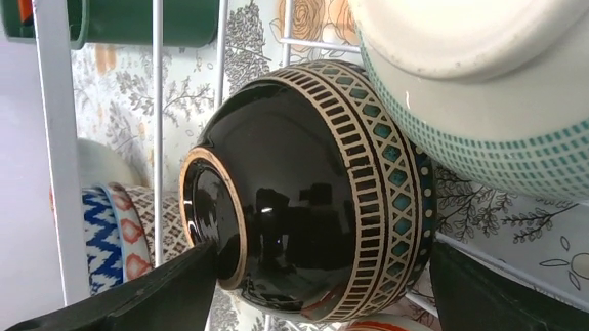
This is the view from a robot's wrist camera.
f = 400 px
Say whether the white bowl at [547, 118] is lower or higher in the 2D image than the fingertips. Higher
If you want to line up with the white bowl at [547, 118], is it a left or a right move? Right
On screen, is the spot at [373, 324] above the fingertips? No
